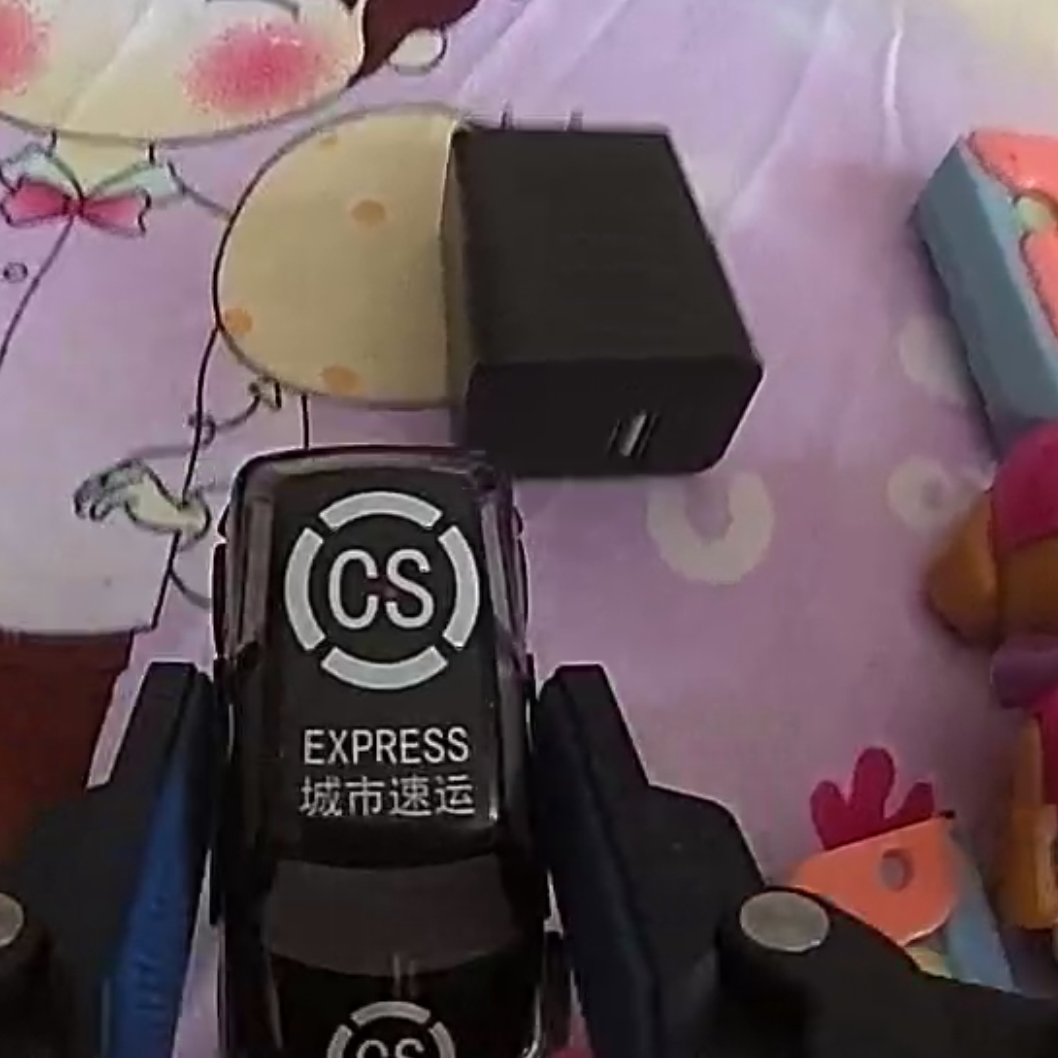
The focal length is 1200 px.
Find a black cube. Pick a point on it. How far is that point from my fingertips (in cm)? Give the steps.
Where the fingertips would meet: at (361, 708), depth ~ 13.1 cm
Black cube: at (600, 344), depth ~ 16.0 cm
Ahead = object depth - fingertip depth = 16.0 - 13.1 = 2.9 cm
Right of the fingertips ~ 3.2 cm
Down from the fingertips ~ -4.2 cm
Straight-line distance = sqrt(ahead**2 + right**2 + down**2) = sqrt(2.9**2 + 3.2**2 + (-4.2)**2) = 6.0 cm
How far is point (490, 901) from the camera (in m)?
0.10
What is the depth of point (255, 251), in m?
0.20
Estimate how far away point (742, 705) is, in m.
0.16
